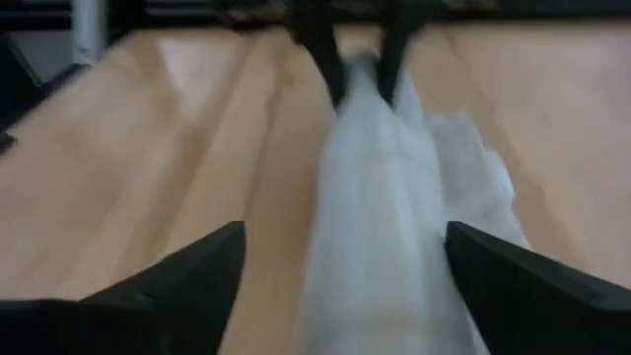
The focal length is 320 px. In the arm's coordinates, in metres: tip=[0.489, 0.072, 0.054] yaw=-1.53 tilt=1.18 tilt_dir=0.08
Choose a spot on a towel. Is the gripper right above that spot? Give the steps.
Towel: at (385, 198)
Spot straight below the gripper: (348, 242)
Gap right in the image ≈ 0.016 m
Gap up in the image ≈ 0.017 m
Image right, in the arm's axes = (cos(yaw), sin(yaw)) = (cos(-1.53), sin(-1.53)) = (0.041, -0.999)
Image up, in the arm's axes = (-sin(yaw), cos(yaw)) = (0.999, 0.041)
Move = gap right · image right + gap up · image up = 0.016 · (0.041, -0.999) + 0.017 · (0.999, 0.041) = (0.018, -0.015) m
New position = tip + move = (0.489, 0.072) + (0.018, -0.015) = (0.507, 0.057) m
Length of the move = √(0.018² + (-0.015)²) = 0.023 m
Lined up (within 0.02 m)? 0.023 ≥ 0.02, so no
